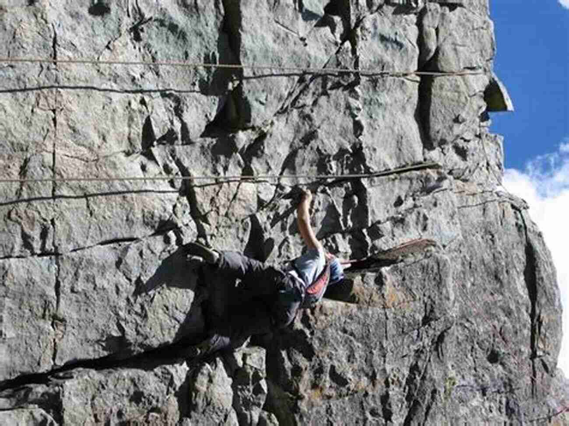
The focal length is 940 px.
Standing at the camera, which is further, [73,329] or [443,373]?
[443,373]

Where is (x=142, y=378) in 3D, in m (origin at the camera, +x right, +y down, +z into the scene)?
(-1.31, 1.52, 8.66)

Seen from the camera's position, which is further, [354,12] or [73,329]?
[354,12]

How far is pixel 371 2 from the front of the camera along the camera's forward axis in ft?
33.7

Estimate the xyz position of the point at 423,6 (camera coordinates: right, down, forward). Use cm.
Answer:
(158, -235, 1076)

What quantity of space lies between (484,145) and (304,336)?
3.93m

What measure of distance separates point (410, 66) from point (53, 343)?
4.98 m

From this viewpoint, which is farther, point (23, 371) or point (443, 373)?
point (443, 373)

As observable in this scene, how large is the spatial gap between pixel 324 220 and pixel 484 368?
9.20 ft

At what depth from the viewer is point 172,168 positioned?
8.97m

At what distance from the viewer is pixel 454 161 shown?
11.3m

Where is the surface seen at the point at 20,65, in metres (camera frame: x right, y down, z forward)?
(-2.25, -1.25, 8.05)

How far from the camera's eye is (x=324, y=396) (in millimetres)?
9625

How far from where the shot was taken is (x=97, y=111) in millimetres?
8469

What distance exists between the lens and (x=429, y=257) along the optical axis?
10.2 meters

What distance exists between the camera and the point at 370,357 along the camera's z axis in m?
9.89

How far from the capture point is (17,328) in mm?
8094

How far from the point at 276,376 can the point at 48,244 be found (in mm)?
2721

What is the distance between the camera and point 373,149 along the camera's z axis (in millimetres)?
10203

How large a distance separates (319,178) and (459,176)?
2337 millimetres

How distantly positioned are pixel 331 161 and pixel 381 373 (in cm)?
230
